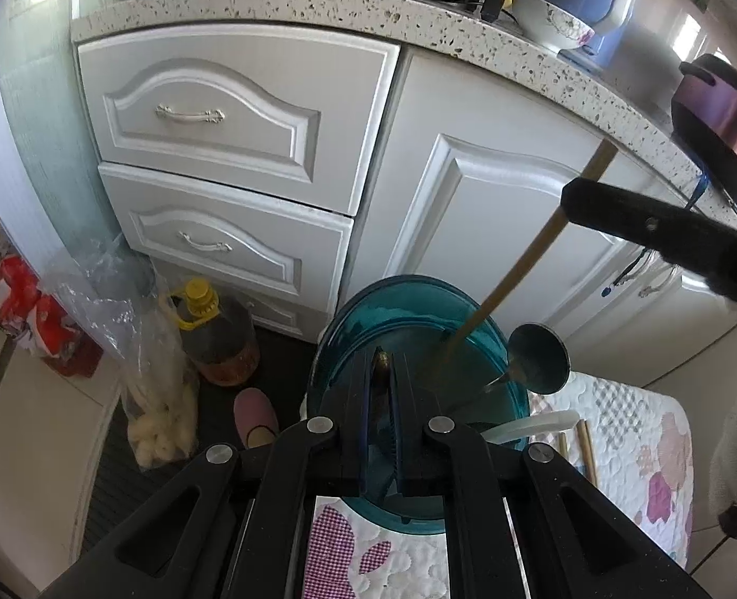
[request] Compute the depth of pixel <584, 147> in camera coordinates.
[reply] 257 millimeters
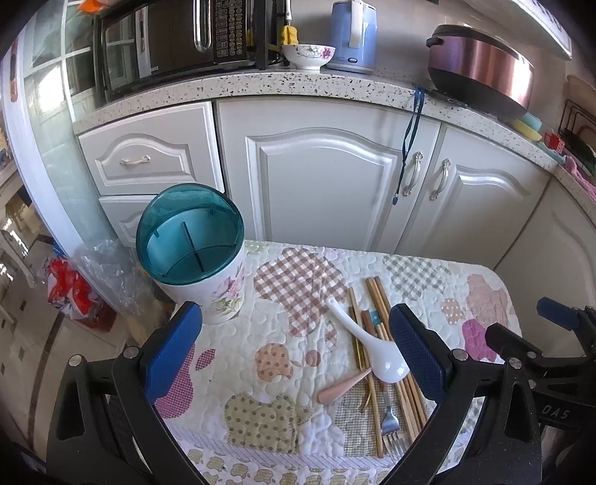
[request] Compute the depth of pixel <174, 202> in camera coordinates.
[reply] 248 millimeters
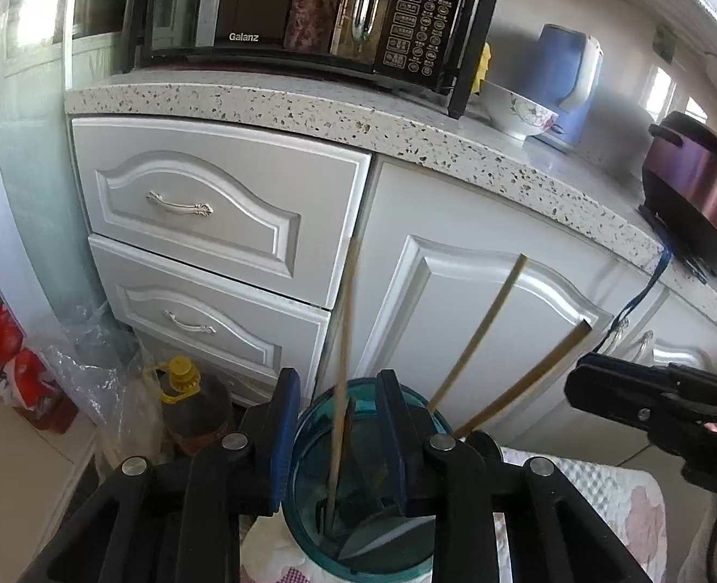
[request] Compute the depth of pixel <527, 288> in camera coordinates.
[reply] 384 millimeters
